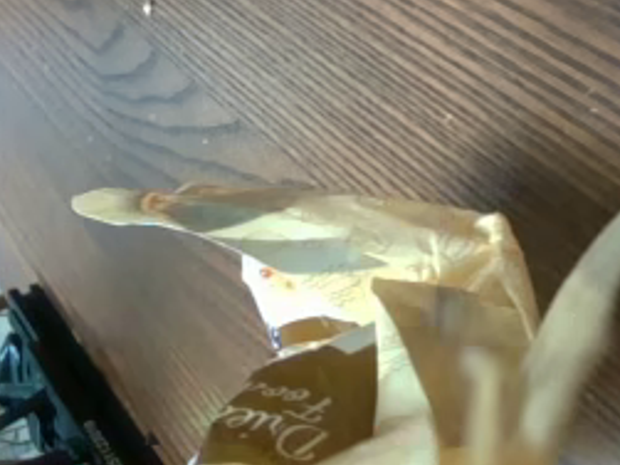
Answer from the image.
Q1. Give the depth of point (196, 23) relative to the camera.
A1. approximately 0.301 m

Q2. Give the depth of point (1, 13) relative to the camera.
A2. approximately 0.478 m

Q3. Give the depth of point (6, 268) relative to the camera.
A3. approximately 0.584 m

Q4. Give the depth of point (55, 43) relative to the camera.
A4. approximately 0.420 m

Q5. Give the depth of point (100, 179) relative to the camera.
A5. approximately 0.406 m

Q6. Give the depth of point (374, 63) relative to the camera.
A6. approximately 0.227 m

